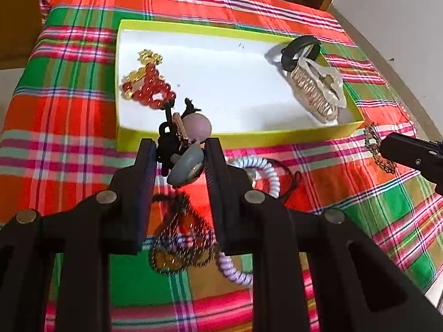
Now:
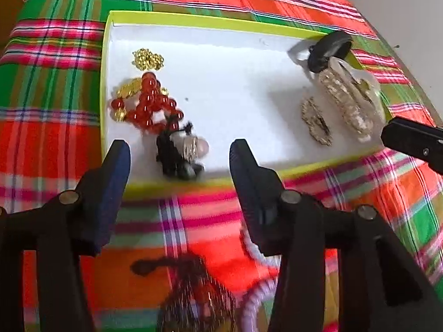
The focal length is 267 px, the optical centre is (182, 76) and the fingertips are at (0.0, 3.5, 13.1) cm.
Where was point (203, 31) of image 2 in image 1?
[195, 37]
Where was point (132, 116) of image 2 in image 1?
[138, 95]
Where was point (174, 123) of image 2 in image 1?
[168, 100]
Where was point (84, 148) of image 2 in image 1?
[101, 116]
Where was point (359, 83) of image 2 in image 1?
[325, 77]
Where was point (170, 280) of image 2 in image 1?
[162, 213]
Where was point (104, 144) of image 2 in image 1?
[118, 114]
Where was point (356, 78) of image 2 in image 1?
[322, 73]
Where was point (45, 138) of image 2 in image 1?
[71, 108]
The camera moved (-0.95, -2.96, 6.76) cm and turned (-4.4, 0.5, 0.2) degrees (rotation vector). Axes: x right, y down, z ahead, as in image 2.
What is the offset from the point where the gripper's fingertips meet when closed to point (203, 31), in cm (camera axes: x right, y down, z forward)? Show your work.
Match in image 1: (195, 37)
Lens distortion: small
With the camera's turn undone = (195, 37) rotated by (4.4, -0.5, -0.2) degrees = (193, 16)
Parallax in y = 16 − 31 = -15 px
Pixels from centre = 16 − 76 = -60 px
Depth = (focal length × move down − pixels from centre × move ahead) / parallax = (267 × (-2.96) − (-60) × 6.76) / (-15) = (-790.32 − (-405.6)) / (-15) = -384.72 / (-15) = 25.6 cm
Right of the camera = (x − centre x) × depth / focal length = (203 − 182) × 25.6 / 267 = 2.0 cm
Down from the camera = (y − centre y) × depth / focal length = (31 − 76) × 25.6 / 267 = -4.3 cm
From the fingertips = (right, down, depth) − fingertips = (2.0, -4.3, 25.6) − (0.0, 3.5, 13.1) = (2.0, -7.8, 12.5) cm
Is that point where the fingertips would close? no
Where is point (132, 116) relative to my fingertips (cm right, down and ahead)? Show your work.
Match in image 1: (138, 95)
Lens distortion: small
With the camera's turn undone = (138, 95) rotated by (4.4, -0.5, -0.2) degrees = (136, 75)
Parallax in y = 75 − 116 = -41 px
Pixels from centre = 75 − 76 = -1 px
Depth = (focal length × move down − pixels from centre × move ahead) / parallax = (267 × (-2.96) − (-1) × 6.76) / (-41) = (-790.32 − (-6.76)) / (-41) = -783.56 / (-41) = 19.1 cm
Right of the camera = (x − centre x) × depth / focal length = (132 − 182) × 19.1 / 267 = -3.6 cm
Down from the camera = (y − centre y) × depth / focal length = (116 − 76) × 19.1 / 267 = 2.9 cm
From the fingertips = (right, down, depth) − fingertips = (-3.6, 2.9, 19.1) − (0.0, 3.5, 13.1) = (-3.6, -0.6, 6.0) cm
Is that point where the fingertips would close? no
